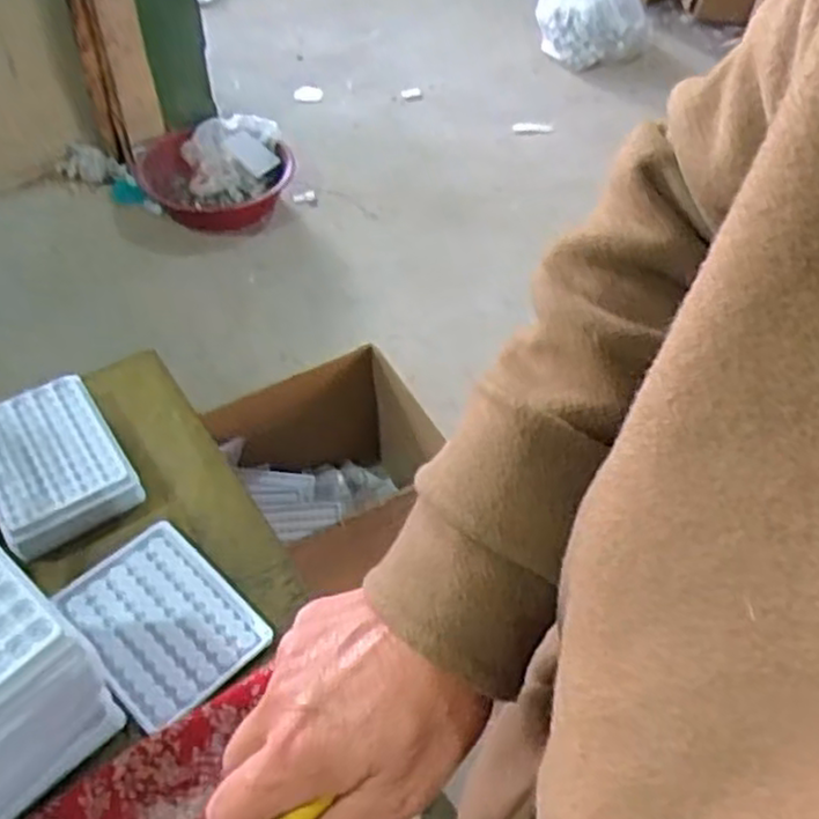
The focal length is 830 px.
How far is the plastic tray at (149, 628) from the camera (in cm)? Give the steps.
Edges: (111, 554), (215, 694)
True size ≈ 11.9 cm
Size in the image = √((215 - 111)² + (694 - 554)²) = 174 px
Depth = focal length × true size / size in the image = 830 × 11.9 / 174 = 56.8 cm
